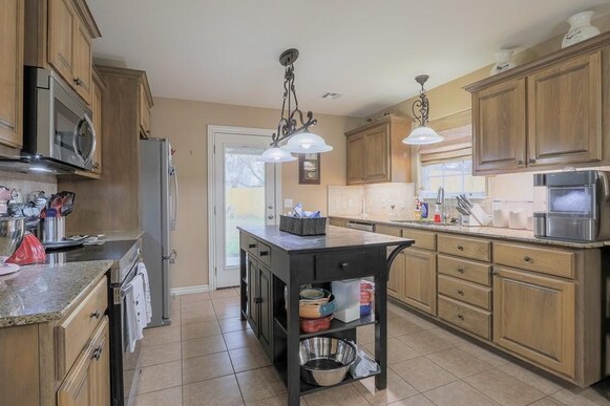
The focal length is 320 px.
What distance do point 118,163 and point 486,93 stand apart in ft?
10.7

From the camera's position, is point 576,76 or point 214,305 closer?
point 576,76

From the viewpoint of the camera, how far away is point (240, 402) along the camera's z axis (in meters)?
1.93

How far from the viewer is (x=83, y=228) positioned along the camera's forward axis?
280 centimetres

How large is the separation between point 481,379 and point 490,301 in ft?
1.88

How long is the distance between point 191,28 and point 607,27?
3012 mm

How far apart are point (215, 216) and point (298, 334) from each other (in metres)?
2.81

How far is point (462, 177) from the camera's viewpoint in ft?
11.5

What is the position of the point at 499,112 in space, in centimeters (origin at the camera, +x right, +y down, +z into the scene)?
(161, -75, 263)

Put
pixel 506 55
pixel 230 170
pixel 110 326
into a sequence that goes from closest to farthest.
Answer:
pixel 110 326 → pixel 506 55 → pixel 230 170

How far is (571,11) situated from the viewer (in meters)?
2.20

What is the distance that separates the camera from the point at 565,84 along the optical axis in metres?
2.18

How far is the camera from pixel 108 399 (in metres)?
1.45

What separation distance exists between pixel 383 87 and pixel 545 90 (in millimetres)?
1773

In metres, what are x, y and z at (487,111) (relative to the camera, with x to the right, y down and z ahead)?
(1.57, -0.78, 2.73)

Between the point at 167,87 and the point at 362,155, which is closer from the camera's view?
the point at 167,87

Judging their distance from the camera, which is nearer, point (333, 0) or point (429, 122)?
point (333, 0)

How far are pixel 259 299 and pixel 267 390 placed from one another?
63cm

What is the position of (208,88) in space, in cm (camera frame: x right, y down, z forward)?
(-111, -132, 377)

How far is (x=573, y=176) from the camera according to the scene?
1.98 meters

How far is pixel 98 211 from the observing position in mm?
2828

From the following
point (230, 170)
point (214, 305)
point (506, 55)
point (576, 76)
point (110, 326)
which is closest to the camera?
point (110, 326)

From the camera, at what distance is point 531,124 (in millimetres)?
2385
